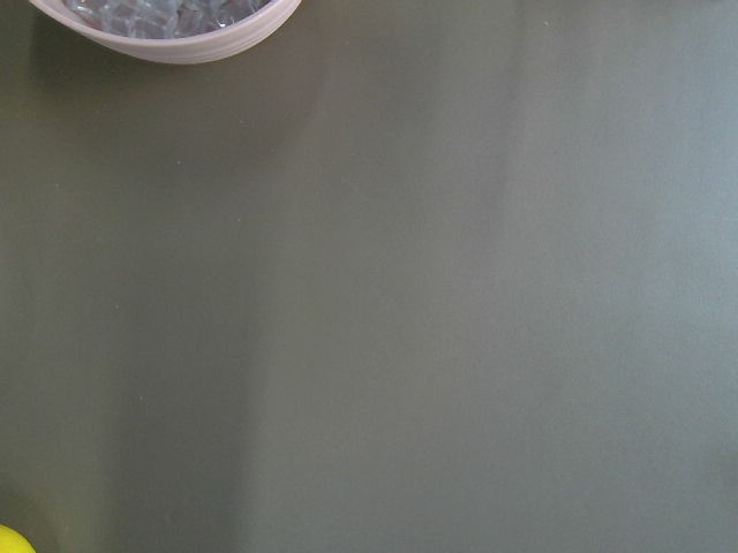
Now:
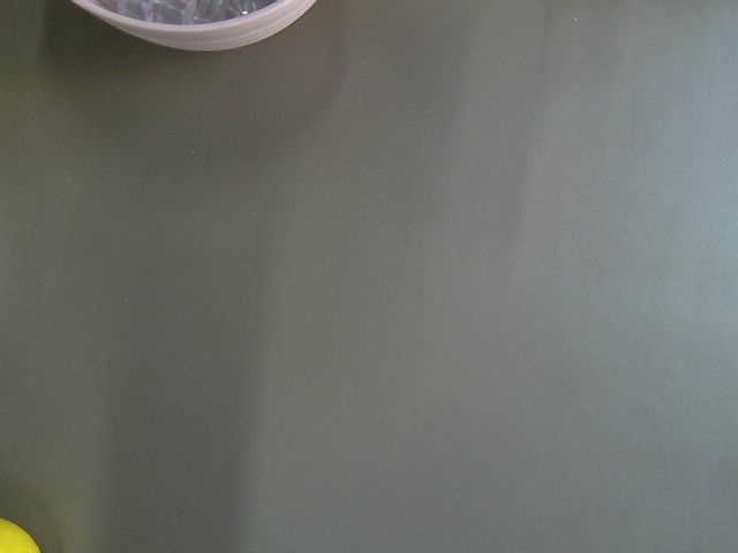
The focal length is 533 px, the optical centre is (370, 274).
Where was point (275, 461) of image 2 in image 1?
[266, 461]
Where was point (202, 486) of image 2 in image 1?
[195, 488]
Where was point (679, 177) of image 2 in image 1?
[653, 173]
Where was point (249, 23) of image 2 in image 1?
[229, 35]
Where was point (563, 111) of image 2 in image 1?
[537, 112]
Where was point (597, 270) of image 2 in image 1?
[576, 265]
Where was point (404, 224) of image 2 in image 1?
[386, 226]
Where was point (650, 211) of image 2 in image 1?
[626, 207]
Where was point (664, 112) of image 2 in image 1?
[636, 110]
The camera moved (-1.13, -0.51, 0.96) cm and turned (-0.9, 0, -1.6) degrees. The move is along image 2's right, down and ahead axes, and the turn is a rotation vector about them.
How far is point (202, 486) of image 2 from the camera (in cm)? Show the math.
In image 1: (195, 488)
Lens distortion: small
With the camera's turn undone = (195, 488) rotated by (0.9, 0, 1.6) degrees = (190, 473)
Disparity in y = 473 − 486 = -13 px
Pixels from centre = 473 − 274 = 199 px
Depth = (focal length × move down − pixels from centre × move ahead) ÷ disparity = (533 × (-0.51) − 199 × 0.96) ÷ (-13) = (-271.83 − 191.04) ÷ (-13) = -462.87 ÷ (-13) = 35.6 cm
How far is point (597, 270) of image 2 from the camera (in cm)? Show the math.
In image 1: (576, 265)
Lens distortion: small
With the camera's turn undone = (576, 265) rotated by (0.9, 0, 1.6) degrees = (576, 262)
Disparity in x = 576 − 597 = -21 px
Pixels from centre = 576 − 370 = 206 px
Depth = (focal length × move right − pixels from centre × move ahead) ÷ disparity = (533 × (-1.13) − 206 × 0.96) ÷ (-21) = (-602.29 − 197.76) ÷ (-21) = -800.05 ÷ (-21) = 38.1 cm
